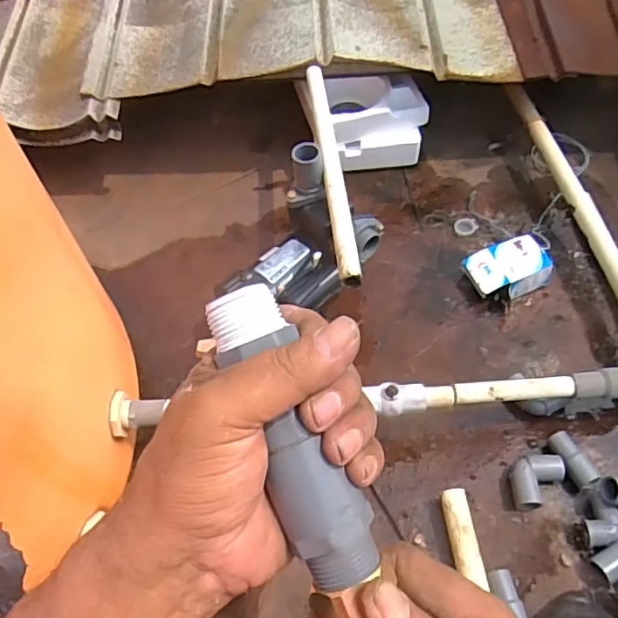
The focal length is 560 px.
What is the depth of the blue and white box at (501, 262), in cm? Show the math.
Edge pixels: (473, 285), (547, 253)
Physical size: about 13.2 cm
Size in pixels = sqrt((547 - 473)^2 + (285 - 253)^2) = 81 px
Distance = focal length * physical size / size in pixels = 560 * 13.2 / 81 = 91.3 cm
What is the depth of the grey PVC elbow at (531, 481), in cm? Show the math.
Edge pixels: (537, 453), (537, 507)
Physical size: about 7.1 cm
Size in pixels = 507 - 453 = 54 px
Distance = focal length * physical size / size in pixels = 560 * 7.1 / 54 = 73.6 cm
